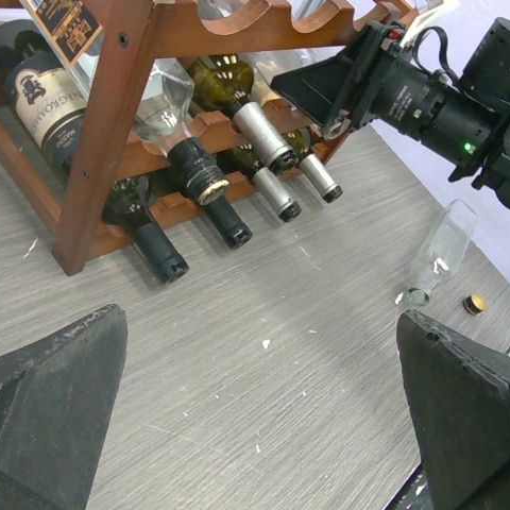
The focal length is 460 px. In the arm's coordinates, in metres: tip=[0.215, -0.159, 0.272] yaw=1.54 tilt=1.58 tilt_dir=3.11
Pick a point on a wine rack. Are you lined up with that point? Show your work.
Wine rack: pixel (156, 29)
Where the gripper would land if lowered straight down: (100, 496)
Gap right in the picture ≈ -0.058 m (as if seen from straight overhead; perspective puts the point's pixel right of the landing spot)
Gap up in the picture ≈ 0.172 m
Picture right, in the arm's axes = (cos(yaw), sin(yaw)) = (cos(1.54), sin(1.54)) = (0.031, 1.000)
Picture up, in the arm's axes = (-sin(yaw), cos(yaw)) = (-1.000, 0.031)
Move = gap right · picture right + gap up · picture up = -0.058 · (0.031, 1.000) + 0.172 · (-1.000, 0.031) = (-0.174, -0.053) m
Target = tip + move = (0.215, -0.159) + (-0.174, -0.053) = (0.041, -0.212) m
Length of the move = √((-0.174)² + (-0.053)²) = 0.182 m
Lined up (within 0.02 m)? 0.182 ≥ 0.02, so no
